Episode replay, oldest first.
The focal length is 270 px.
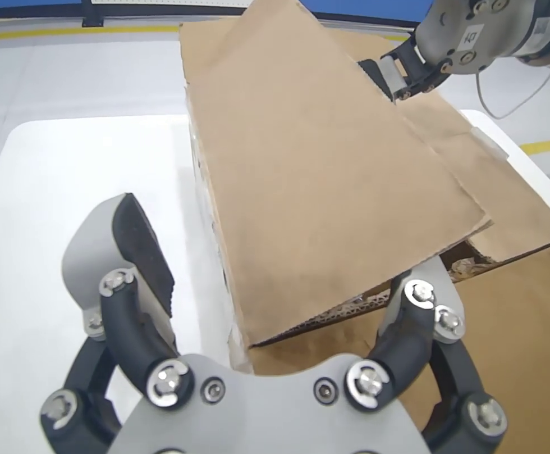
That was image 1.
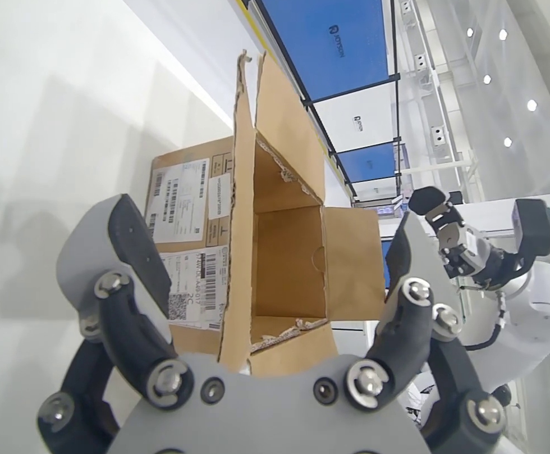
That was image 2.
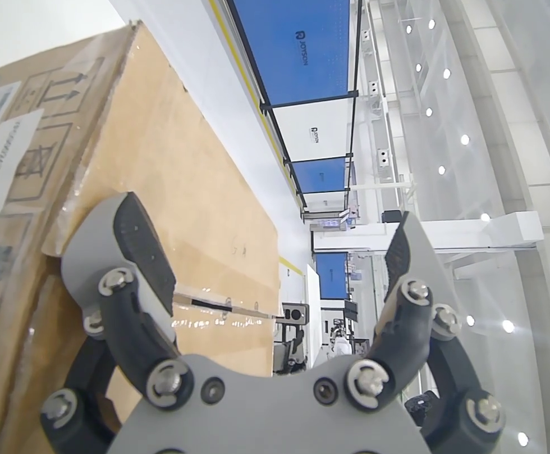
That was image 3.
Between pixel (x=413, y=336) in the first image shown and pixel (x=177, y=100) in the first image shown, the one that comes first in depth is pixel (x=413, y=336) in the first image shown.
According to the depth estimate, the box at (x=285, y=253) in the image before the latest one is 57 cm from the camera.
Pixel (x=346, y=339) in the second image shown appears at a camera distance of 324 cm.
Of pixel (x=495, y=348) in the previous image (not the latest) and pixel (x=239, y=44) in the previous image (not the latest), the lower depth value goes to pixel (x=495, y=348) in the previous image (not the latest).
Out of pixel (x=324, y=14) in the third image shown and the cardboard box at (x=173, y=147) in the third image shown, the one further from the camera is pixel (x=324, y=14) in the third image shown.
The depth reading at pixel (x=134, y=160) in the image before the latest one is 33 cm.
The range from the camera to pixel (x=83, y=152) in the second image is 27 cm.
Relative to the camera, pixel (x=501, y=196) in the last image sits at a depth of 430 cm.
